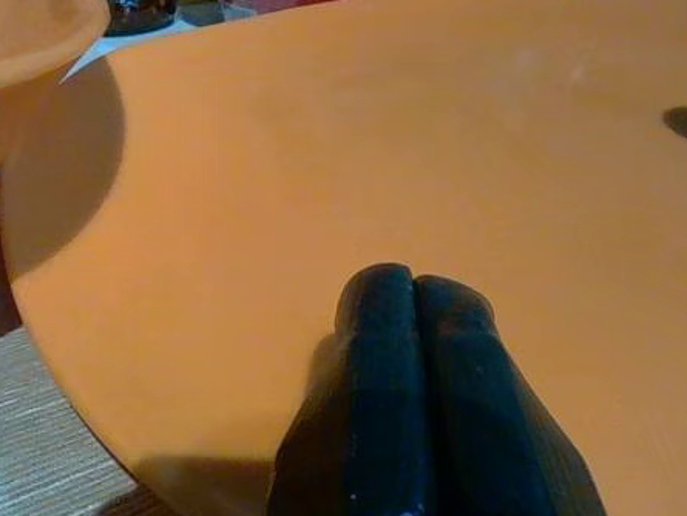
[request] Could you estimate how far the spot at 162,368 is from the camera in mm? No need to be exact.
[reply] About 109 mm
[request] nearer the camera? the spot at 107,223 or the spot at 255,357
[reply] The spot at 255,357
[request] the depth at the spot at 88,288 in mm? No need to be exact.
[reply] About 125 mm
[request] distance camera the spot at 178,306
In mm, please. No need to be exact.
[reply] About 121 mm
